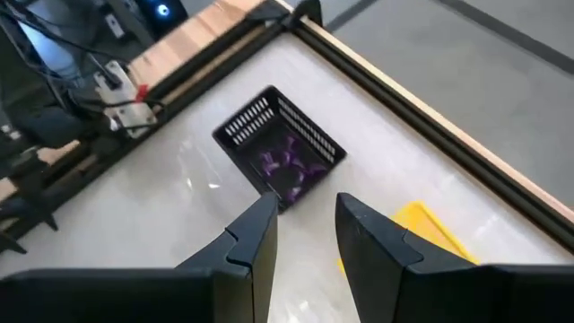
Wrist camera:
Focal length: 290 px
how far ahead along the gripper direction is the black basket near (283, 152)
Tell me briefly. Looks like 307 mm.
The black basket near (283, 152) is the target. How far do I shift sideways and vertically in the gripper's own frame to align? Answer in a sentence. Go 12 mm to the left and 83 mm down.
